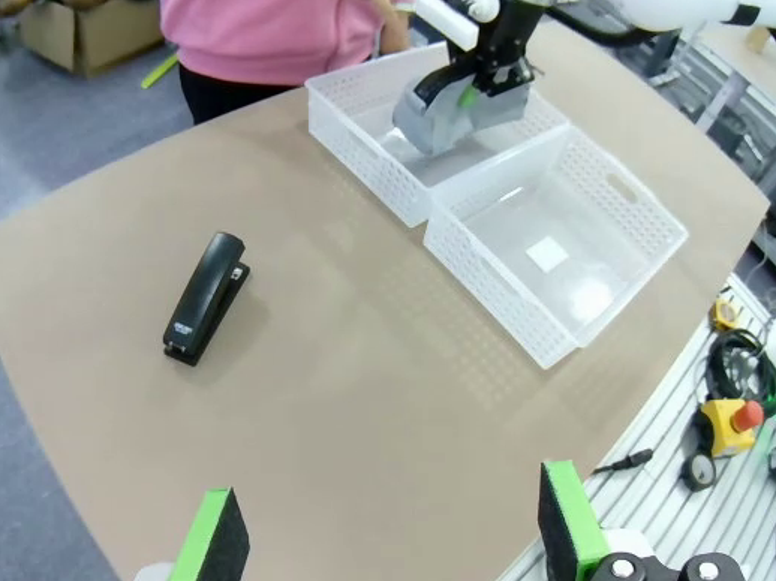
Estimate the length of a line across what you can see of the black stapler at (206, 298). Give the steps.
Actual span ≈ 12.0 cm
Endpoints: (174, 358), (239, 240)
Span in the image = √((239 − 174)² + (358 − 240)²) = 135 px
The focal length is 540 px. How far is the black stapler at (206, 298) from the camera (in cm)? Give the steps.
Distance from the camera = focal length × actual span / span in the image = 540 × 12.0 / 135 = 48.0 cm
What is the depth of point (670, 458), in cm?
65.7
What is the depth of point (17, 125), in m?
1.85
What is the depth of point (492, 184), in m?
0.60
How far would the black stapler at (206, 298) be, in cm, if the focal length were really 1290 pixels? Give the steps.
Distance from the camera = focal length × actual span / span in the image = 1290 × 12.0 / 135 = 114.7 cm
